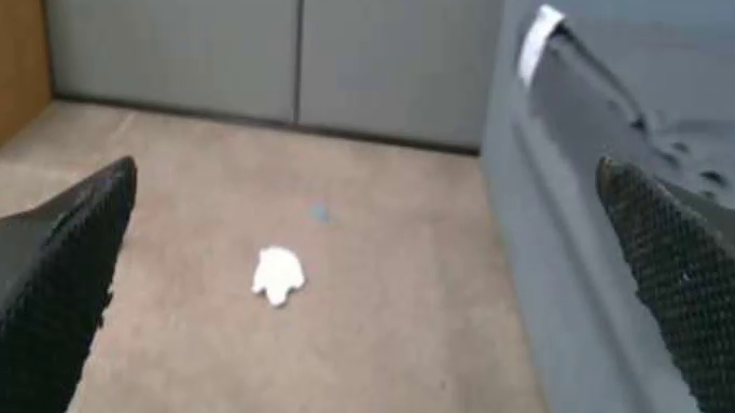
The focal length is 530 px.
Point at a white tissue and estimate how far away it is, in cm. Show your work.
Pixel: (278, 276)
Opposite edges: (255, 271), (304, 283)
Apparent span = √((304 - 255)² + (283 - 271)²) = 50 px
Physical span ≈ 7.4 cm
Depth = focal length × physical span / apparent span = 530 × 7.4 / 50 = 78.4 cm
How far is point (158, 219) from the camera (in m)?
0.864
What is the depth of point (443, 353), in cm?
67.8
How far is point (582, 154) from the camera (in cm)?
55.2
